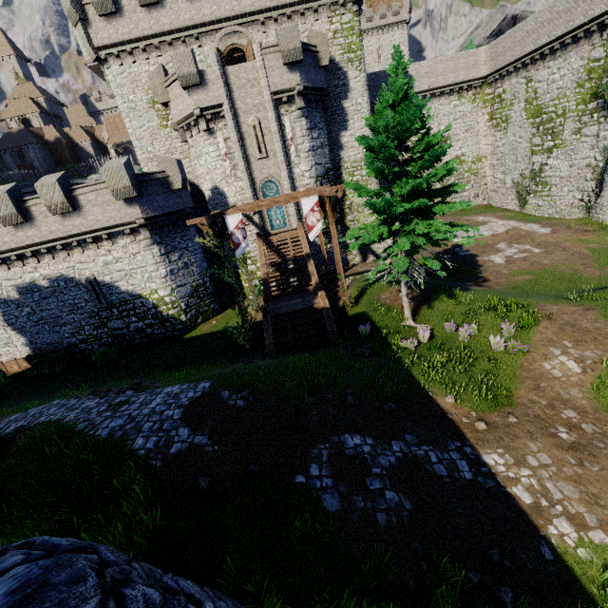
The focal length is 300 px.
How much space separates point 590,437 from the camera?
8445 mm

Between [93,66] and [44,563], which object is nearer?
[44,563]

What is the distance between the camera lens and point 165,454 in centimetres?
750

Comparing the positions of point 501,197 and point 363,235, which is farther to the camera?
point 501,197

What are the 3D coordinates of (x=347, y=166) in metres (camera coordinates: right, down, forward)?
(3.78, -12.02, 26.61)

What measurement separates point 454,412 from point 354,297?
31.8 ft

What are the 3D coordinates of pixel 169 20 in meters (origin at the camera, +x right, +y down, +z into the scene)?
(-9.65, -20.35, 21.81)

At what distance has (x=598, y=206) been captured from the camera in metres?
22.9

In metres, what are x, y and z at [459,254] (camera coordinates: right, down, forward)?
(12.34, -3.96, 24.16)

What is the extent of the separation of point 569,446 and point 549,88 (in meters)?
31.5

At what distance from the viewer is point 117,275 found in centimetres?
2086

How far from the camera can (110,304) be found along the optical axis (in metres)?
21.5

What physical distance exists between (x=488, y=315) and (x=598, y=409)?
5509 millimetres

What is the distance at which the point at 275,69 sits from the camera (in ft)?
67.3

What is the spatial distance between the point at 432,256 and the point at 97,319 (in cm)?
2594

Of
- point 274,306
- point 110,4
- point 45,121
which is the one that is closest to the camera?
point 274,306

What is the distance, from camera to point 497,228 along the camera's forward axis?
27.0m

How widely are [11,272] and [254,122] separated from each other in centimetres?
1928

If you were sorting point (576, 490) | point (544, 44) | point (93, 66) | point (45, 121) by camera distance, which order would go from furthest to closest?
point (93, 66)
point (45, 121)
point (544, 44)
point (576, 490)

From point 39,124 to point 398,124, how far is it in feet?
236

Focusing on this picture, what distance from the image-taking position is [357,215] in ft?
90.4

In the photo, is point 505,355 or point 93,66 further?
point 93,66

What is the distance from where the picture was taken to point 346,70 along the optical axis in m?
24.1
